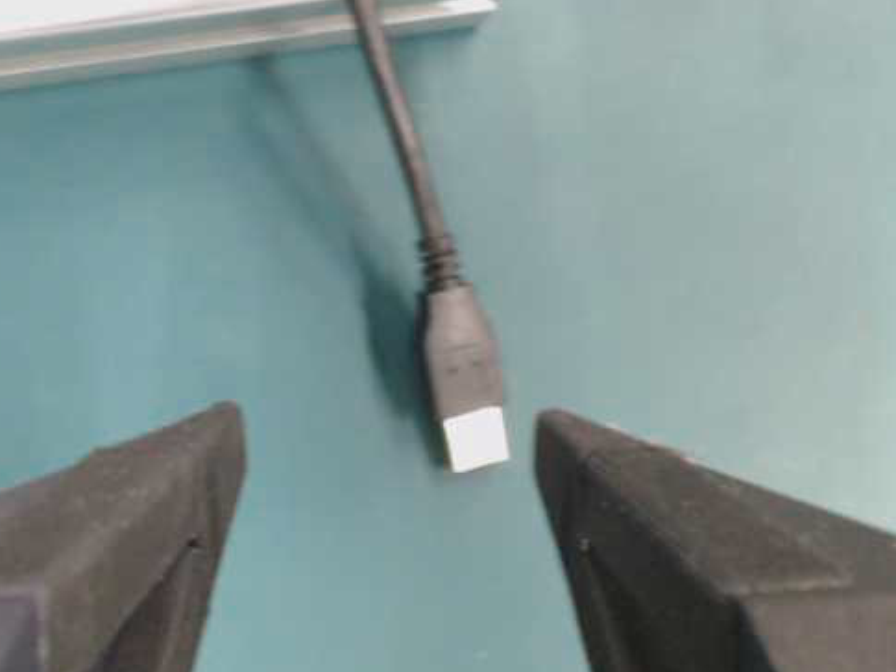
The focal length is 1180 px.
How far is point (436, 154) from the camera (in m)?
0.26
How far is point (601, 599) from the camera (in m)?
0.14
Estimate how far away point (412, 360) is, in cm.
26.1
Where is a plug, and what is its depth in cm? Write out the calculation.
Pixel: (464, 372)
Opposite edges: (450, 286), (480, 467)
Apparent size = sqrt((480 - 450)^2 + (467 - 286)^2) = 183 px
True size ≈ 4.0 cm
Distance = focal length * true size / apparent size = 1180 * 4.0 / 183 = 25.8 cm
